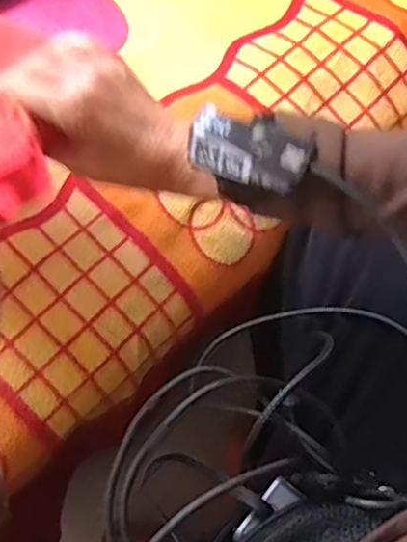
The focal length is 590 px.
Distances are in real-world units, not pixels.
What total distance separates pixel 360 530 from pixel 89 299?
26.1 cm

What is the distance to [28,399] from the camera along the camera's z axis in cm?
46.5

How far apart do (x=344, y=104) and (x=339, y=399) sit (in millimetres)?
295

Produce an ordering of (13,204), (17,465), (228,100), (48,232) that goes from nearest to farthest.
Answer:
(13,204) < (17,465) < (48,232) < (228,100)

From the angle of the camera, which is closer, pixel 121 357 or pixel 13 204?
pixel 13 204

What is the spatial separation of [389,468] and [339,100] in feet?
1.147

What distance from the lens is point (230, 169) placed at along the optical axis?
34.5 centimetres

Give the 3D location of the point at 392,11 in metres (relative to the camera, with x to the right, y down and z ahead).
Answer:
(0.202, -0.283, 0.661)

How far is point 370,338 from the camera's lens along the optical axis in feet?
1.653

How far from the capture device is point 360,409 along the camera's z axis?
0.499 meters

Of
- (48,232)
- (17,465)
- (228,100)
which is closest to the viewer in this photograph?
(17,465)

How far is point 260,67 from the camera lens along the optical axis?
602 mm

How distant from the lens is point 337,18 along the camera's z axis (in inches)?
25.41

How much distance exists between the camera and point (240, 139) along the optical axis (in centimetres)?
33.6

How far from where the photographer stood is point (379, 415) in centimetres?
49.1

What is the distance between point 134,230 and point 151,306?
68 millimetres

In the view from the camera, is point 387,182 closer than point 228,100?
Yes

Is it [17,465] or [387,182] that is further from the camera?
[17,465]

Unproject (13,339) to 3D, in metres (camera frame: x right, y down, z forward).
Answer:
(-0.155, 0.056, 0.469)

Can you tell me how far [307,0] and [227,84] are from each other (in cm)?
16.7

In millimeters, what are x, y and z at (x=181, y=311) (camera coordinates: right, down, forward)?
(-20, 35, 524)

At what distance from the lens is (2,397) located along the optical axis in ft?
1.500
